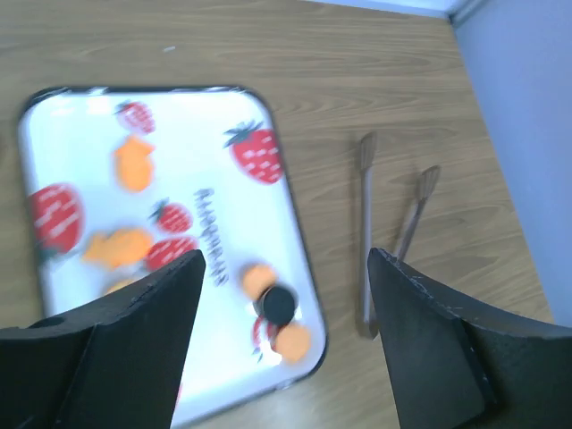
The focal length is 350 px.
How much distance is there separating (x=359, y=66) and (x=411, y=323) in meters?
0.54

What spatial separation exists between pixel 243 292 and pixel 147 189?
15.3 centimetres

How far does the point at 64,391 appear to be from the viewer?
6.2 cm

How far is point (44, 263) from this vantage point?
1.035 feet

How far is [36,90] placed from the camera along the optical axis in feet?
1.18

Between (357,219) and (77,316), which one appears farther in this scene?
(357,219)

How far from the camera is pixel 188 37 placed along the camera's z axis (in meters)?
0.45

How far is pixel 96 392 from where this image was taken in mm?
71

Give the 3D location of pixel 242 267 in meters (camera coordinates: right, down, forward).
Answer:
(-0.053, 0.057, 0.397)

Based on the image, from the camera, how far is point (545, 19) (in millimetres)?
585

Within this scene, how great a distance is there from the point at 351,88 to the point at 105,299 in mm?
516

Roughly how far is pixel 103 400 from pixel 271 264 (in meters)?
0.34

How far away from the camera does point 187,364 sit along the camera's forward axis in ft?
1.15

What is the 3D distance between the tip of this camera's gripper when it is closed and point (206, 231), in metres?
0.26

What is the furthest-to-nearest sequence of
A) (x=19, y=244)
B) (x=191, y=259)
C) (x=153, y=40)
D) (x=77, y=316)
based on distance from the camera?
(x=153, y=40) → (x=19, y=244) → (x=191, y=259) → (x=77, y=316)

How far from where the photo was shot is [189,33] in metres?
0.45

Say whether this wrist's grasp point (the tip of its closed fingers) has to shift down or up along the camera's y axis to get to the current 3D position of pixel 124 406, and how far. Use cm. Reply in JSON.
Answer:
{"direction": "down", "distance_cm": 2.8}

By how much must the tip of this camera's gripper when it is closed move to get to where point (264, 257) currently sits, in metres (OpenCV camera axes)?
(-0.027, 0.030, 0.260)

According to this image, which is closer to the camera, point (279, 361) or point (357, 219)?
point (279, 361)

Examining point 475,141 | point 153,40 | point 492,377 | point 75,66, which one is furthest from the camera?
point 475,141

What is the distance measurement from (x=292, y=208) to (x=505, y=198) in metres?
0.43

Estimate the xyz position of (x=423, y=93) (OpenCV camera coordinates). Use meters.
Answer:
(0.232, -0.215, 0.602)

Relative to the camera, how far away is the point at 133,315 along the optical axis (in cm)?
8.7

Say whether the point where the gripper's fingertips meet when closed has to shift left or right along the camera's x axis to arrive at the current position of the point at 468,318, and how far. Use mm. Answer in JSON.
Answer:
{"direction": "right", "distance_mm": 42}

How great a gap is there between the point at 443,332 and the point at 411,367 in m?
0.03

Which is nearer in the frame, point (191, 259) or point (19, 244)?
point (191, 259)

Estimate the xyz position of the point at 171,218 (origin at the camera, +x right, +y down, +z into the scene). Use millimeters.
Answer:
(-128, 1, 379)
